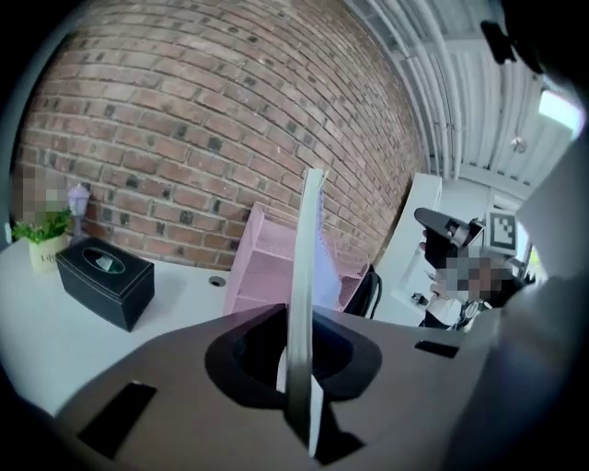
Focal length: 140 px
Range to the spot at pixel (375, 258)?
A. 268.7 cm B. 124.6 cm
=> B
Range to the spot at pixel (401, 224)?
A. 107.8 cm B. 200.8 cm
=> A
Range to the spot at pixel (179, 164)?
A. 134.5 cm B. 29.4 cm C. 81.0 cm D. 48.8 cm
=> B
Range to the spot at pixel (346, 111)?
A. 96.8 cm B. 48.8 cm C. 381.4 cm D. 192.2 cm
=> B
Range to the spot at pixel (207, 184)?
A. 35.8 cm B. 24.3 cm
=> A
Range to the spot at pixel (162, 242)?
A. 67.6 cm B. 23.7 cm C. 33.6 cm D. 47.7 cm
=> C
